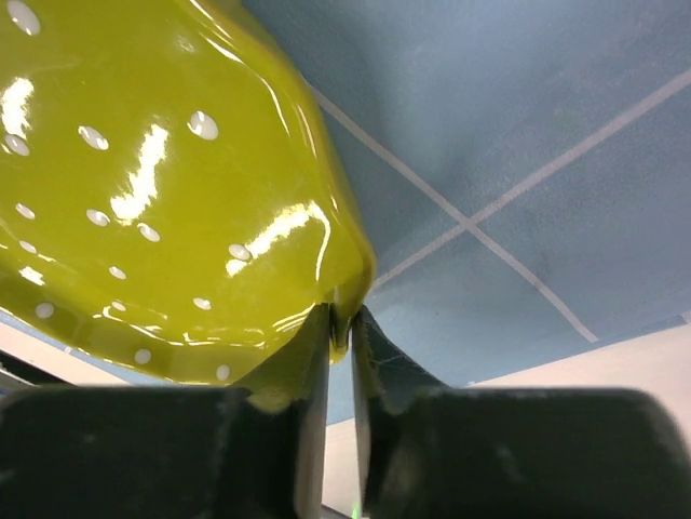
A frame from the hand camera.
Query: Could you tell me how far apart pixel (144, 260) and pixel (102, 217) really are, in metres?
Result: About 0.022 m
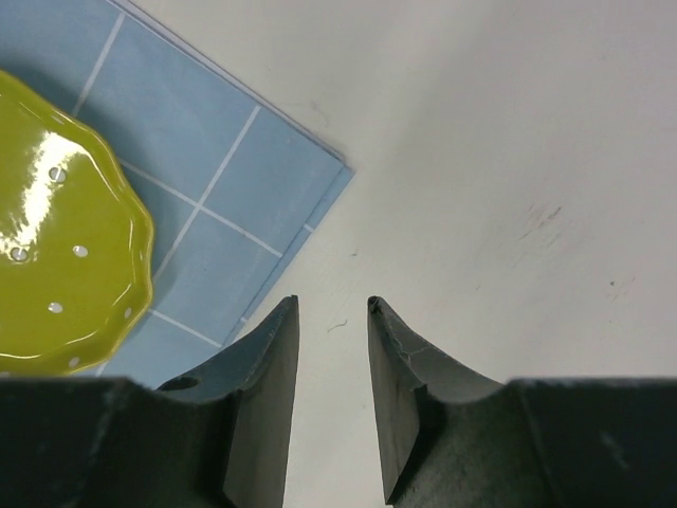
Query: Could you tell me how far apart pixel (604, 364) and pixel (602, 359) really are, in metres?
Result: About 0.008 m
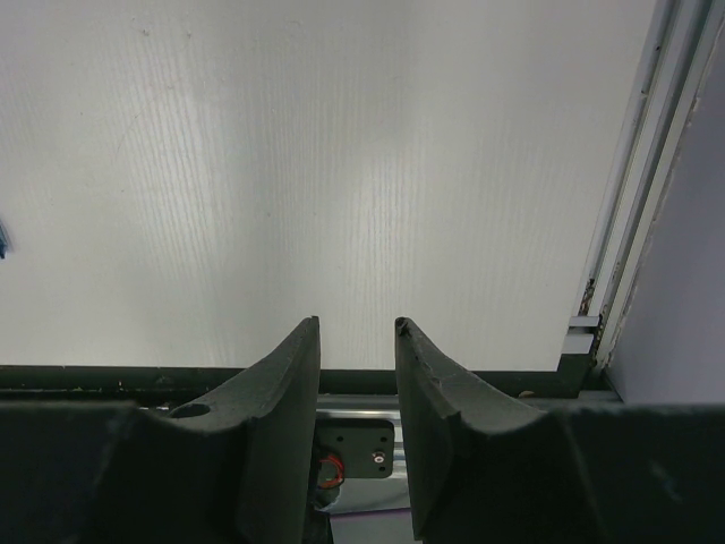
Query: Could you tell me how far apart pixel (537, 257) and pixel (664, 186) really are, in metres?
Result: About 0.116 m
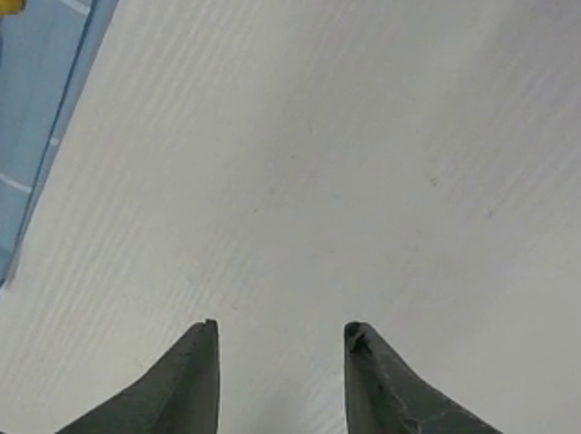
Query: Could you tell me how far apart pixel (572, 182) and pixel (70, 70) really are, in metres?
Result: About 0.182 m
